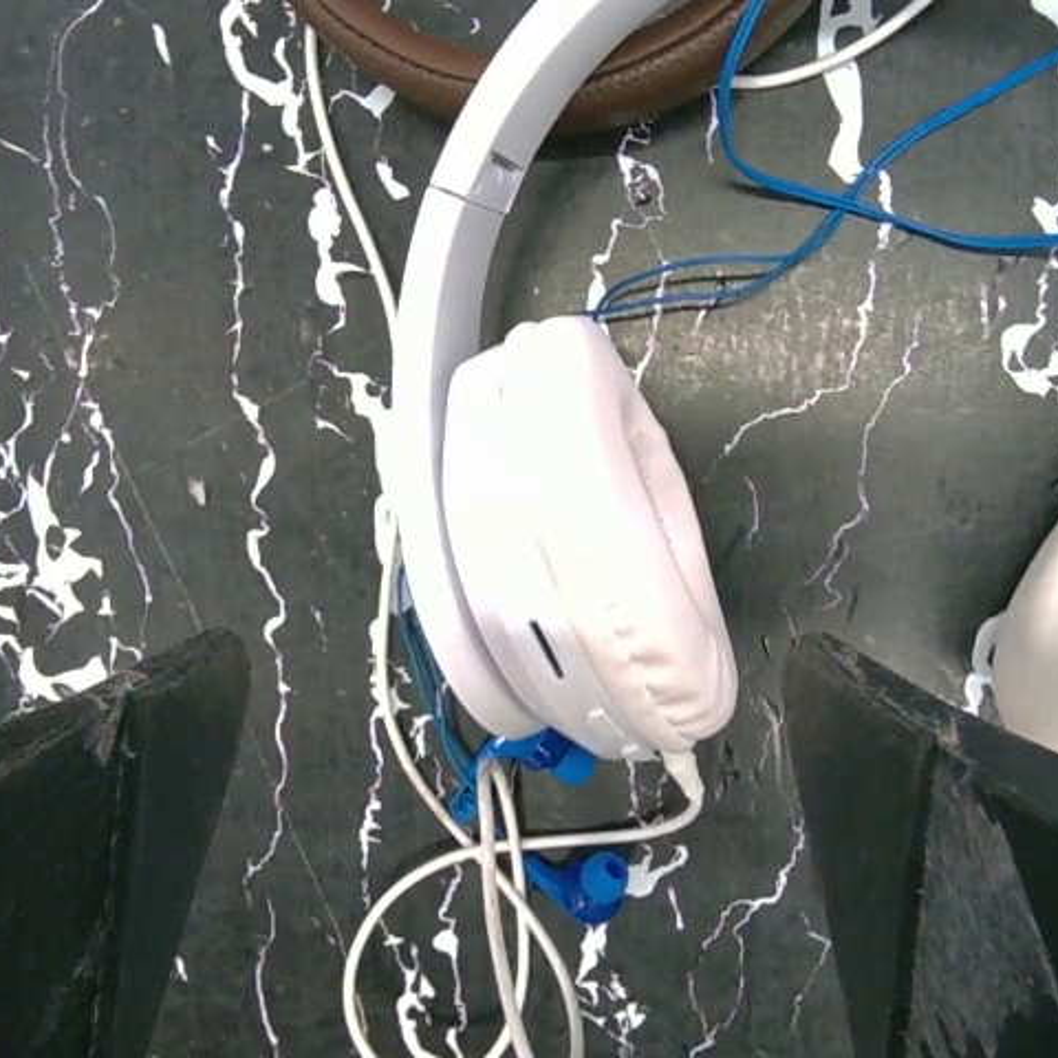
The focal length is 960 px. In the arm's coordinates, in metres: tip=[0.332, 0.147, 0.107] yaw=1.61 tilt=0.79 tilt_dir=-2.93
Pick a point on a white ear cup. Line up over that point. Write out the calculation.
White ear cup: at (574, 527)
Spot straight below the gripper: (528, 631)
Error right in the picture ≈ 0.008 m
Error up in the picture ≈ 0.018 m
Picture right, in the arm's axes = (cos(yaw), sin(yaw)) = (cos(1.61), sin(1.61)) = (-0.039, 0.999)
Picture up, in the arm's axes = (-sin(yaw), cos(yaw)) = (-0.999, -0.039)
Move = error right · picture right + error up · picture up = 0.008 · (-0.039, 0.999) + 0.018 · (-0.999, -0.039) = (-0.018, 0.007) m
New position = tip + move = (0.332, 0.147) + (-0.018, 0.007) = (0.314, 0.154) m
Distance to move = √((-0.018)² + 0.007²) = 0.019 m
Lined up before moving (within 0.02 m)? 0.019 < 0.02, so yes
